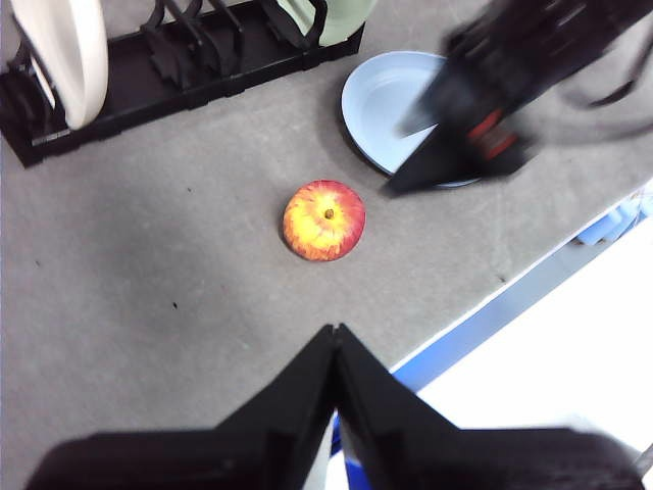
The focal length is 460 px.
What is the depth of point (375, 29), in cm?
61.7
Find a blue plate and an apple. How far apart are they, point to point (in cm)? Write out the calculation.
Blue plate: at (393, 102), depth ≈ 55.5 cm
Apple: at (323, 218), depth ≈ 43.5 cm
Offset across the image ≈ 16.7 cm
Depth offset = 55.5 − 43.5 = 12.0 cm
Straight-line distance = √(offset across the image² + depth offset²) = √(16.7² + 12.0²) = 20.6 cm
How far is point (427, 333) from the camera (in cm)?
43.8
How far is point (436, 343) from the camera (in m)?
0.44
